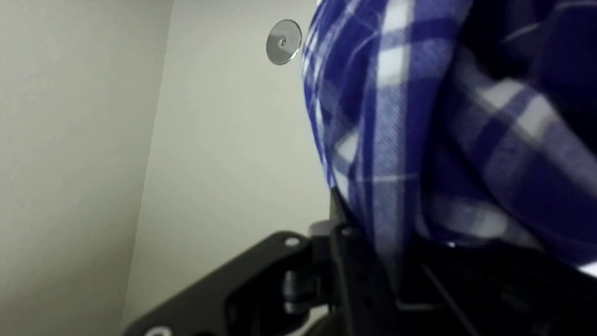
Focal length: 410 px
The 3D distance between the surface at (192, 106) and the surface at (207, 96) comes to 5.8 centimeters.
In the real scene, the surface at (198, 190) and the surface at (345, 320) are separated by 99.5 centimeters, point to point.
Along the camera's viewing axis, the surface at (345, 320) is 8.3 centimeters out.
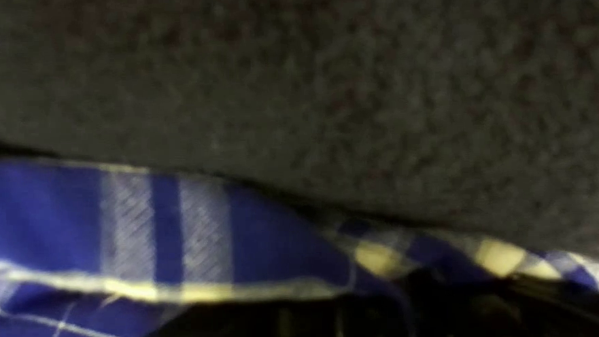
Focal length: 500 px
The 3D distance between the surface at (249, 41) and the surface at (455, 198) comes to 5.4 centimeters.
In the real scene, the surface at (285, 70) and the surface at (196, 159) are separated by 3.1 centimeters, point to point.
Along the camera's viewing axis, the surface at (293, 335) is 12.0 centimeters out.
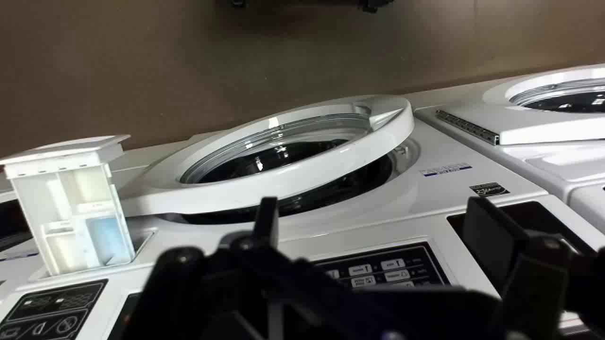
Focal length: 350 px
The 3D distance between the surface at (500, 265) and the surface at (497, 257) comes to 0.3 centimeters.
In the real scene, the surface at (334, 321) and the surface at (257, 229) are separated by 5.9 centimeters, point to point.
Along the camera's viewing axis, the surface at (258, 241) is 11.9 centimeters out.
